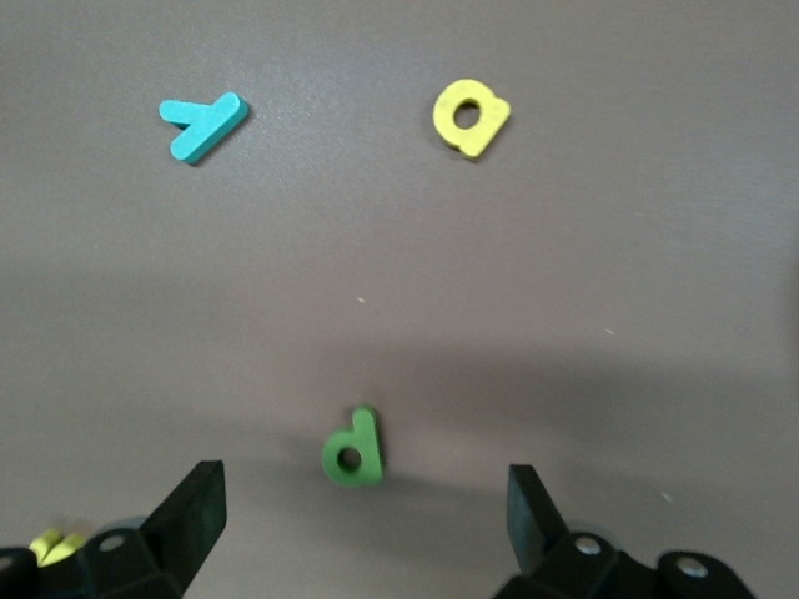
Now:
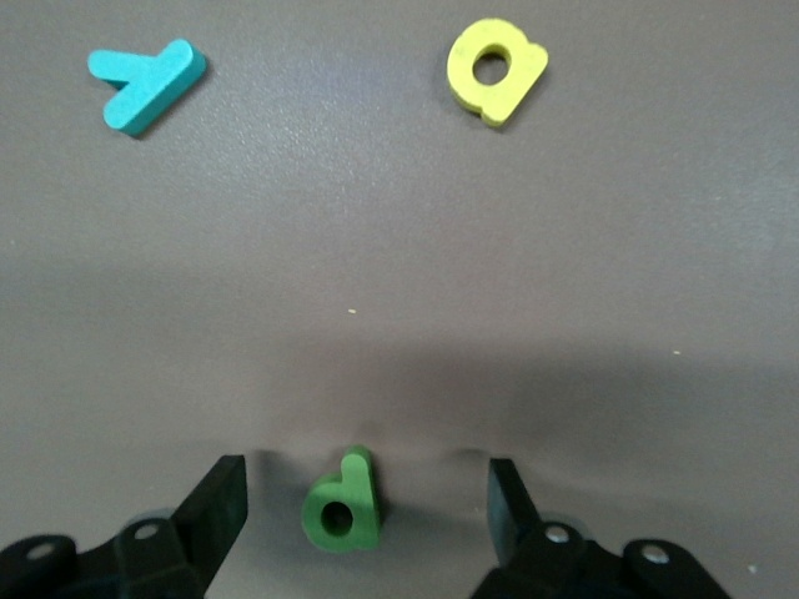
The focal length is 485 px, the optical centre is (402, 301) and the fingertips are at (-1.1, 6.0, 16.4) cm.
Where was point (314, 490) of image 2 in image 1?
[331, 437]
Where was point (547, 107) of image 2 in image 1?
[510, 145]
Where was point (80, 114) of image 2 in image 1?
[151, 147]
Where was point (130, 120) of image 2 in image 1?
[191, 153]
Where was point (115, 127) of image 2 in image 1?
[179, 158]
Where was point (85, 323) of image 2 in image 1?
[151, 310]
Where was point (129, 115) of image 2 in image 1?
[190, 149]
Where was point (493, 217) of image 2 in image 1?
[471, 228]
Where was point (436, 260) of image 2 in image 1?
[426, 261]
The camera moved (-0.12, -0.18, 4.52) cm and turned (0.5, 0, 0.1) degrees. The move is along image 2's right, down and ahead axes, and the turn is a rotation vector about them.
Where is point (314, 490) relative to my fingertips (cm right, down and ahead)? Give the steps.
Same point in image 1: (331, 437)
Lens distortion: small
Corrected for the turn = (331, 437) rotated by (-0.5, 0, -0.1) degrees = (331, 442)
Shift in y = 442 − 490 = -48 px
Pixels from centre = 442 − 301 = 141 px
Depth = (focal length × move down − pixels from centre × move ahead) / shift = (485 × (-0.18) − 141 × 4.52) / (-48) = (-87.3 − 637.32) / (-48) = -724.62 / (-48) = 15.1 cm
Right of the camera = (x − centre x) × depth / focal length = (314 − 402) × 15.1 / 485 = -2.7 cm
Down from the camera = (y − centre y) × depth / focal length = (490 − 301) × 15.1 / 485 = 5.9 cm
From the fingertips = (right, down, depth) − fingertips = (-2.7, 5.9, 15.1) − (-1.1, 6.0, 16.4) = (-1.6, -0.1, -1.3) cm
Between the fingers? yes
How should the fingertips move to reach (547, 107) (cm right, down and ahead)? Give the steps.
Same point in image 1: (510, 145)
Lens distortion: small
Corrected for the turn = (510, 145) rotated by (-0.5, 0, -0.1) degrees = (509, 149)
Shift in y = 149 − 107 = 42 px
Pixels from centre = 149 − 301 = -152 px
Depth = (focal length × move down − pixels from centre × move ahead) / shift = (485 × (-0.18) − (-152) × 4.52) / 42 = (-87.3 − (-687.04)) / 42 = 599.74 / 42 = 14.3 cm
Right of the camera = (x − centre x) × depth / focal length = (547 − 402) × 14.3 / 485 = 4.3 cm
Down from the camera = (y − centre y) × depth / focal length = (107 − 301) × 14.3 / 485 = -5.7 cm
From the fingertips = (right, down, depth) − fingertips = (4.3, -5.7, 14.3) − (-1.1, 6.0, 16.4) = (5.4, -11.7, -2.1) cm
Between the fingers? no
